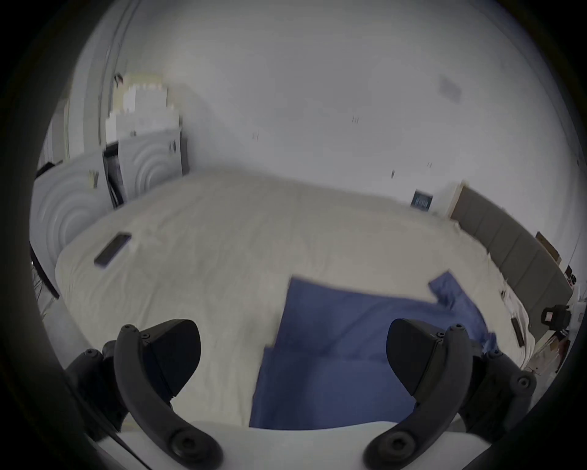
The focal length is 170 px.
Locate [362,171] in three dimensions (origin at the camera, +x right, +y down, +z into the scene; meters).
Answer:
(0.463, -0.434, 1.070)

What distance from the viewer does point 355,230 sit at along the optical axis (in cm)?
65.5

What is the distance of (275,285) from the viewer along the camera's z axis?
0.393m

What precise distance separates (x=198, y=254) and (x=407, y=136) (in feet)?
4.331

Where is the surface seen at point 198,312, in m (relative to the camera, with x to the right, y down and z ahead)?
(-0.196, 0.158, 0.300)

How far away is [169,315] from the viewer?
273mm

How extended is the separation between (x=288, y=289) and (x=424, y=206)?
129.5 cm

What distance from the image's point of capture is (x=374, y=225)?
715 mm

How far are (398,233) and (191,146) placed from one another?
1567mm

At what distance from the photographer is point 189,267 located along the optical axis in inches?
15.30

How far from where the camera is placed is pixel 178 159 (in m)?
1.044

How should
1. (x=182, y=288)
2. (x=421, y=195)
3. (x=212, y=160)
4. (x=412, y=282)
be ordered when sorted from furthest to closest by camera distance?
(x=212, y=160)
(x=421, y=195)
(x=412, y=282)
(x=182, y=288)

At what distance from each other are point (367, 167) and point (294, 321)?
108.2 centimetres

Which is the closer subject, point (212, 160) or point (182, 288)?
point (182, 288)

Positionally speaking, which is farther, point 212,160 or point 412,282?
point 212,160

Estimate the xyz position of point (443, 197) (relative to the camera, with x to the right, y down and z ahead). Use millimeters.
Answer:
(1180, -303, 1011)

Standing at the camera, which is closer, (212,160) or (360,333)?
(360,333)

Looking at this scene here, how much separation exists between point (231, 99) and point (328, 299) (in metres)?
1.337

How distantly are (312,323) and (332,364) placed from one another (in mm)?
93

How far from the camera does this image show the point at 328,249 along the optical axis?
0.530m

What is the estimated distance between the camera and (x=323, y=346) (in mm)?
284

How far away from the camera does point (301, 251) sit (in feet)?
1.648

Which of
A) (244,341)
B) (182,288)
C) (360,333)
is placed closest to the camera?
(244,341)
